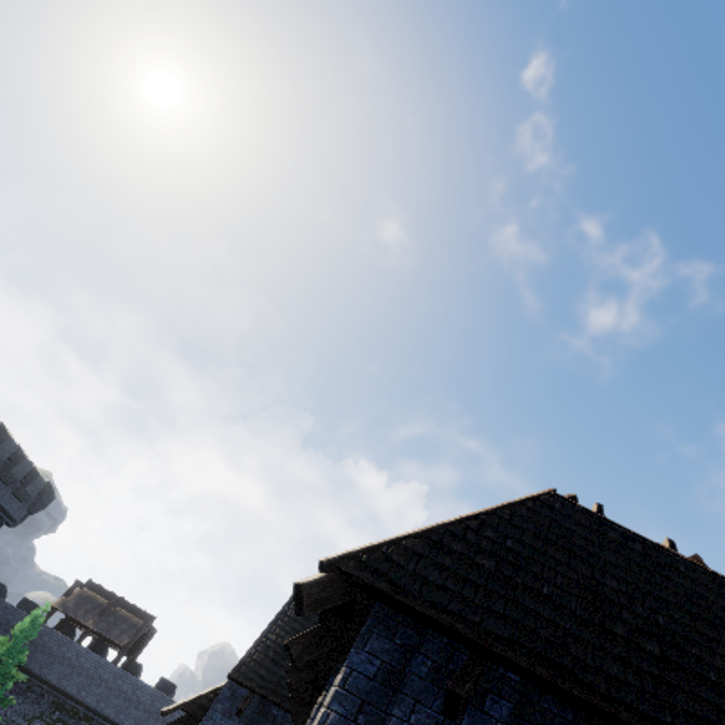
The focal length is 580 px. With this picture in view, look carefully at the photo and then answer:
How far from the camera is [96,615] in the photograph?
144ft

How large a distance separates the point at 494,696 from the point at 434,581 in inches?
46.3

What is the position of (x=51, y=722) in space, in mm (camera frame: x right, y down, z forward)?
(-19345, 23285, 39552)

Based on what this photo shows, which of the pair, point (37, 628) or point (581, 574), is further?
point (37, 628)

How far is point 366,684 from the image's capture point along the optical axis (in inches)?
211

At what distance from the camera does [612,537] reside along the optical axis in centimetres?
780

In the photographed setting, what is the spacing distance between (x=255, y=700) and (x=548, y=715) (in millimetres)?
12400

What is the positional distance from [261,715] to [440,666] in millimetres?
12499

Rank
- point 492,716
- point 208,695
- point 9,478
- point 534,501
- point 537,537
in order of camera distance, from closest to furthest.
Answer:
point 492,716 → point 537,537 → point 534,501 → point 208,695 → point 9,478

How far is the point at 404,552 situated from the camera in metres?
6.05

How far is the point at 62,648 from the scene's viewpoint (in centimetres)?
4178

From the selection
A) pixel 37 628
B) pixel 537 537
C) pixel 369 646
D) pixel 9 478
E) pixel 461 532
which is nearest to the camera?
pixel 369 646

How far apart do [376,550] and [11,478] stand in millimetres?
40904

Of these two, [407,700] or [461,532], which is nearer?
[407,700]

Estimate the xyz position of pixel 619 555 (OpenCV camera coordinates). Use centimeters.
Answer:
(356, 269, 741)

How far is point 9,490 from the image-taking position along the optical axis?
41.1 m

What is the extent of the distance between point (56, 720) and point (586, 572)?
44.5 metres

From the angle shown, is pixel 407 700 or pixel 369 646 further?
pixel 369 646

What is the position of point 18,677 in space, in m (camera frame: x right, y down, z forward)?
(-18.83, 17.95, 35.16)

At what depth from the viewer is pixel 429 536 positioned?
21.1ft

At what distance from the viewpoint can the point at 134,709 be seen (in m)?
39.6

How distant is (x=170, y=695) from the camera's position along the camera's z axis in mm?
44039

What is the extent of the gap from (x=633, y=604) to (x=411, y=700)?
3.11 m
